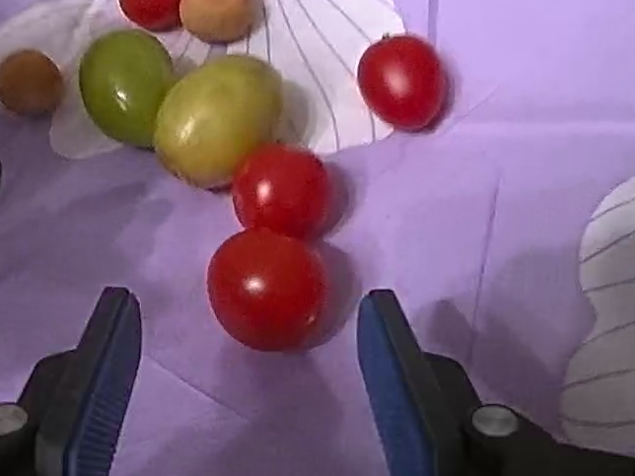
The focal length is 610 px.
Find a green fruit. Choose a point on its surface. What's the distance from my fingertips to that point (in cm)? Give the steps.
Where the fingertips would meet: pixel (259, 320), depth ≈ 12.9 cm
Green fruit: pixel (221, 110), depth ≈ 17.0 cm
Ahead = object depth - fingertip depth = 17.0 - 12.9 = 4.1 cm
Right of the fingertips ≈ -1.0 cm
Down from the fingertips ≈ -4.8 cm
Distance = √(ahead² + right² + down²) = √(4.1² + (-1.0)² + (-4.8)²) = 6.4 cm
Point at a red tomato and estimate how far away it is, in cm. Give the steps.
Position in the image: (264, 280)
Edges: (266, 230), (266, 351)
Apparent size = 351 - 230 = 121 px
Actual size ≈ 3.0 cm
Distance = focal length × actual size / apparent size = 610 × 3.0 / 121 = 15.1 cm
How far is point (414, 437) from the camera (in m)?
0.077
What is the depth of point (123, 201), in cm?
19.0
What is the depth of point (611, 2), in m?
0.171
